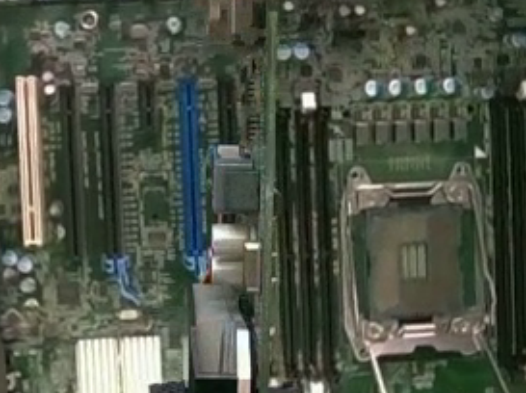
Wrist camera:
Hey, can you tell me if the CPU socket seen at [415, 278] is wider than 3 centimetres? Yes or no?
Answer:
Yes.
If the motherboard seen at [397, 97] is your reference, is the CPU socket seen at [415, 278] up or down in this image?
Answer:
Down.
